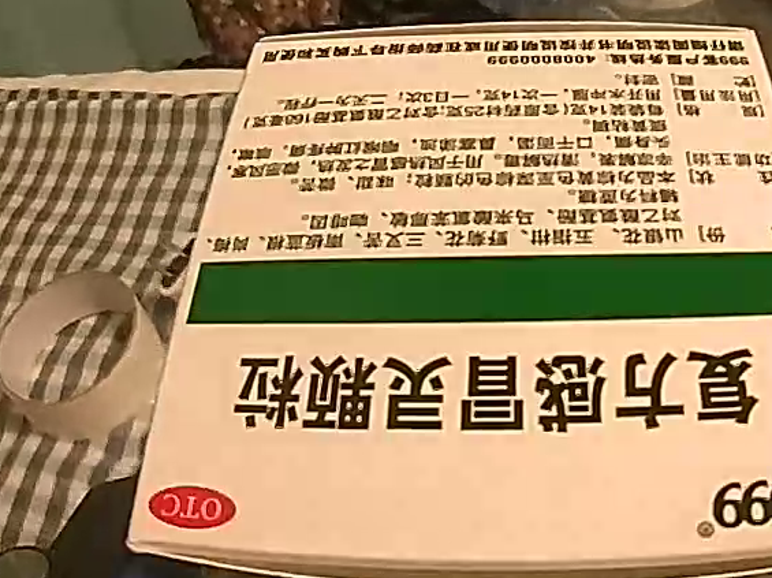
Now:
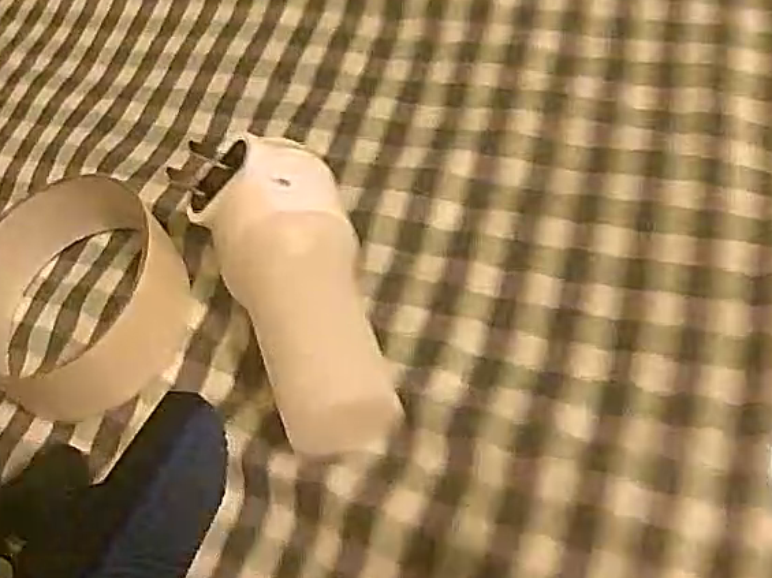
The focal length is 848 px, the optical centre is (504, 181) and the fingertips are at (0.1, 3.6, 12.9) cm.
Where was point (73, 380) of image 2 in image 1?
[83, 408]
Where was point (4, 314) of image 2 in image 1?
[24, 372]
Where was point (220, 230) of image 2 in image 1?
[179, 299]
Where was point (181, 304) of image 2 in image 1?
[155, 355]
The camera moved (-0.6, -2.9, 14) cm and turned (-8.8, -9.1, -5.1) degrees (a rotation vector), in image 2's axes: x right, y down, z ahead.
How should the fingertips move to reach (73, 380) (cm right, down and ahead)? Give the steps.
Same point in image 1: (83, 408)
Lens distortion: too large to triangulate
Depth by eye: about 21.4 cm
Right of the camera: about -12.3 cm
Down from the camera: about 5.7 cm
From the fingertips = (right, down, depth) - fingertips = (-12.3, 5.7, 21.4) - (0.1, 3.6, 12.9) = (-12.4, 2.1, 8.5) cm
If I closed now, would that point be between the fingertips? no
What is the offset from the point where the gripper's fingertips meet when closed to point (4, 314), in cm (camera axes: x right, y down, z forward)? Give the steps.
Same point in image 1: (24, 372)
Lens distortion: too large to triangulate
Depth by eye: about 24.1 cm
Right of the camera: about -16.4 cm
Down from the camera: about 4.4 cm
From the fingertips = (right, down, depth) - fingertips = (-16.4, 4.4, 24.1) - (0.1, 3.6, 12.9) = (-16.5, 0.8, 11.2) cm
If I closed now, would that point be between the fingertips? no
